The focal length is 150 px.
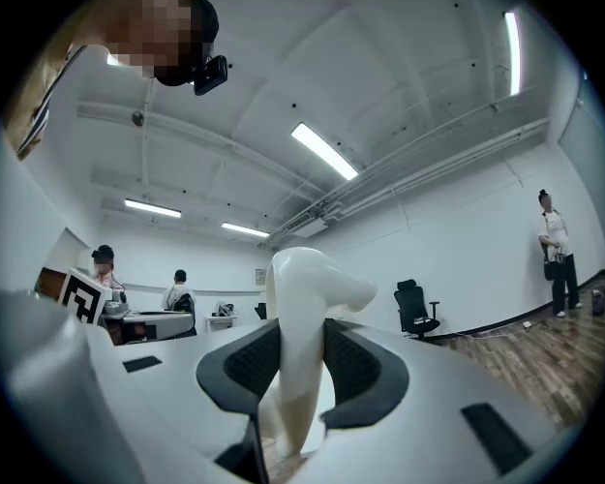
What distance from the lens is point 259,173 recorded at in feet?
8.204

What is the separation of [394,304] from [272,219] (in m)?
3.692

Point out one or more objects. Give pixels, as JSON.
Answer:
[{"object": "soap dish", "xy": [305, 285]}]

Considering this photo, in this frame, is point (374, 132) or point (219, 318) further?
point (219, 318)

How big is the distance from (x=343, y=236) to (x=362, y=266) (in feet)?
3.013

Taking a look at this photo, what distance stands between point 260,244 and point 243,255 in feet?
2.173

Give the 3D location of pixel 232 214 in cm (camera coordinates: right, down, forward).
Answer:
(-178.4, -71.1, 351.0)

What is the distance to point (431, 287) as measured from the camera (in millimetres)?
1970

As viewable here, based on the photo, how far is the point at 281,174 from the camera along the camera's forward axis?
2.827 metres

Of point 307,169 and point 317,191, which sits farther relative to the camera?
point 317,191

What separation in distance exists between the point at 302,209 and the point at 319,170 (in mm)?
1261

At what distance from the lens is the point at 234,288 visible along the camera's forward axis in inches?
156.25

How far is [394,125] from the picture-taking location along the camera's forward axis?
79.54 inches

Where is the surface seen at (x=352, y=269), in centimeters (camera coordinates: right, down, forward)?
(116.0, 63.6, 321.6)

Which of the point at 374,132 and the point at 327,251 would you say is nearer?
the point at 374,132

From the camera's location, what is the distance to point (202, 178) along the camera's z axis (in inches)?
98.43

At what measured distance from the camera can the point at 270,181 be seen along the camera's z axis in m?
2.717

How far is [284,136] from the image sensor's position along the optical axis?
216.8cm
